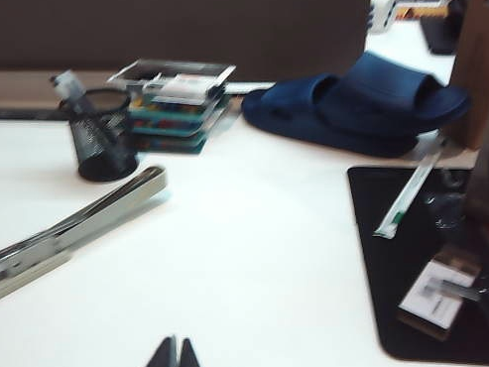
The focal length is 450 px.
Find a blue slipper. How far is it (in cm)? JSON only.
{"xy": [356, 106], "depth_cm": 59.5}
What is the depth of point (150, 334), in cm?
38.0
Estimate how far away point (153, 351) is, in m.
0.366
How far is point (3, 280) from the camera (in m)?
0.435
